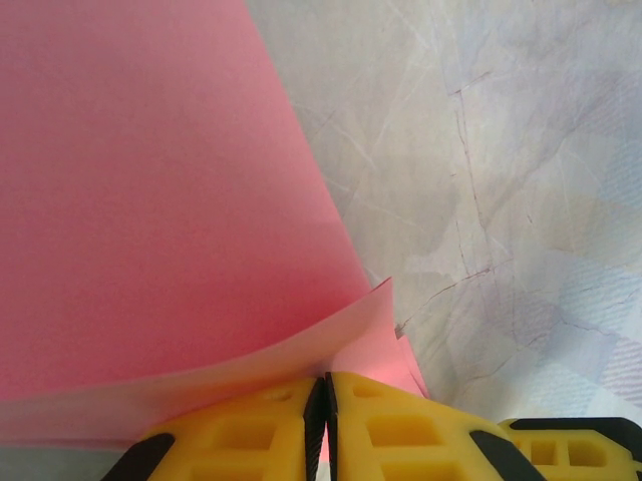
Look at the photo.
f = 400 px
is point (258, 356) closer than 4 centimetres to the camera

No

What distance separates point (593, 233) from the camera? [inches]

About 6.5 inches

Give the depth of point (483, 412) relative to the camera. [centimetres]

About 15.8 centimetres

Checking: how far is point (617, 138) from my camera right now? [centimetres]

About 14.6 centimetres

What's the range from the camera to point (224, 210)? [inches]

About 2.5 inches

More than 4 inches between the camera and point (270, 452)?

No

